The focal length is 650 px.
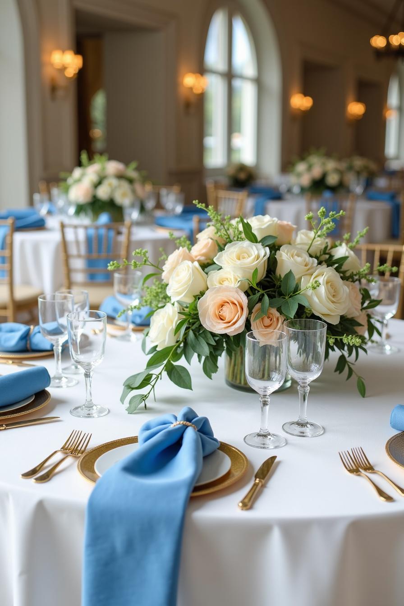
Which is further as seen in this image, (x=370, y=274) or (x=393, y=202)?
(x=393, y=202)

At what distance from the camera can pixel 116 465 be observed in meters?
1.04

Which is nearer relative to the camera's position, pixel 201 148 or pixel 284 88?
pixel 201 148

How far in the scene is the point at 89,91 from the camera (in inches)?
445

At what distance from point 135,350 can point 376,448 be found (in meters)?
0.83

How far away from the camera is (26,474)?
3.61 feet

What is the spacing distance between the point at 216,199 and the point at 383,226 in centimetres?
173

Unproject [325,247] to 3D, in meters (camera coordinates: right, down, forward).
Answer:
(0.29, -0.13, 1.52)

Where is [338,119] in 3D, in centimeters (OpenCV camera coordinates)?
(283, -380, 1352)

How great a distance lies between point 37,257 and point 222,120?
722 centimetres

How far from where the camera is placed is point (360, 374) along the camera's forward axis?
1.68 meters

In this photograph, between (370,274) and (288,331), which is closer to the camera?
(288,331)

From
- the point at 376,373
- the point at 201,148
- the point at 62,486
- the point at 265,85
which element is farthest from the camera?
the point at 265,85

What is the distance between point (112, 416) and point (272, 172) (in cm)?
1047

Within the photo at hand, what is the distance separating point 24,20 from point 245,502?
652 cm

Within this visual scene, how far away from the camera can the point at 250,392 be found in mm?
1514

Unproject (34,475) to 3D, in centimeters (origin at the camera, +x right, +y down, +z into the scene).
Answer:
(-28, 29, 110)

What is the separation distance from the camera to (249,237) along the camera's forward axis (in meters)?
1.47

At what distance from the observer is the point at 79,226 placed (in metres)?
3.66

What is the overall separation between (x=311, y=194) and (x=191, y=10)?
3.64 meters

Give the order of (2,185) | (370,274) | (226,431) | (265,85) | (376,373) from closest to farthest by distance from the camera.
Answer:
(226,431) < (376,373) < (370,274) < (2,185) < (265,85)

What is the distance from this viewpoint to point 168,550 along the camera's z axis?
0.95m

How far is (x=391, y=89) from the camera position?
1722 centimetres
